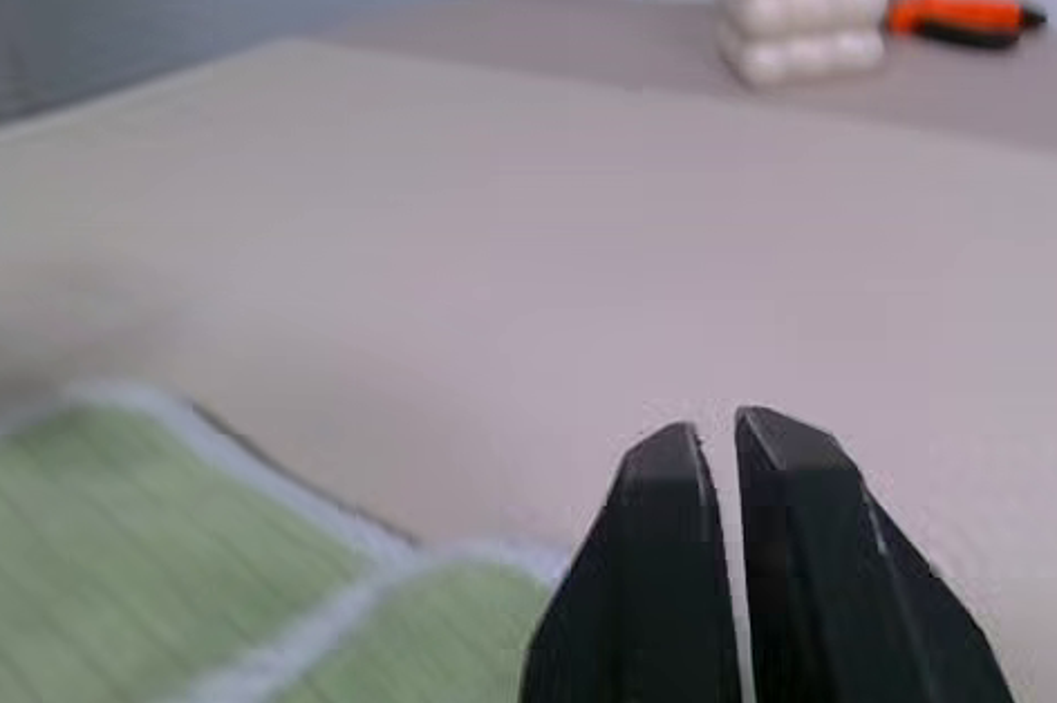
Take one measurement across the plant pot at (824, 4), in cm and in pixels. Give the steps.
Actual size ≈ 9.6 cm
Endpoints: (718, 3), (886, 6)
Apparent size = √((886 - 718)² + (6 - 3)²) = 168 px
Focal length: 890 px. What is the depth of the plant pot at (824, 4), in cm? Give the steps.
Depth = focal length × actual size / apparent size = 890 × 9.6 / 168 = 50.9 cm
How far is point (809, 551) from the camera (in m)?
0.068
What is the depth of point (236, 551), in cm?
22.6
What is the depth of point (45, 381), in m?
0.304
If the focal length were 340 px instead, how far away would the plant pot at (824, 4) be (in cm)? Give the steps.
Depth = focal length × actual size / apparent size = 340 × 9.6 / 168 = 19.4 cm
